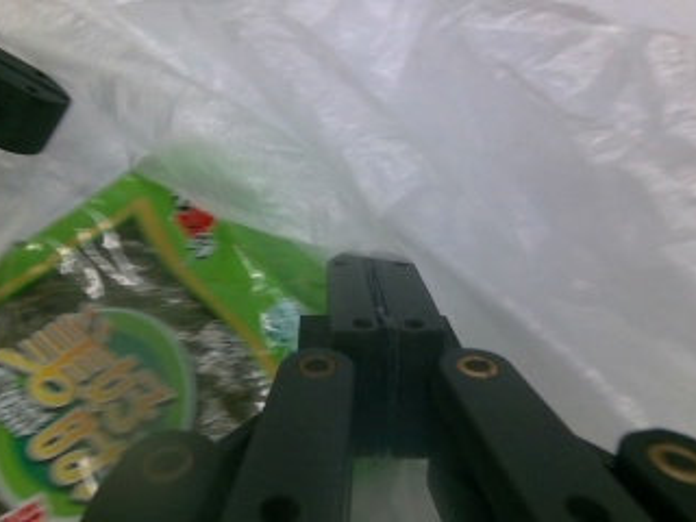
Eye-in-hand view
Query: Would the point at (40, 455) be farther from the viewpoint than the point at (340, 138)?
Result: no
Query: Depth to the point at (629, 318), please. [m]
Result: 0.150
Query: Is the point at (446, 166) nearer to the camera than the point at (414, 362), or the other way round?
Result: point at (414, 362)
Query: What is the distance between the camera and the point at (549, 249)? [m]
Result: 0.161
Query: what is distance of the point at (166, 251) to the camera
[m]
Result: 0.145
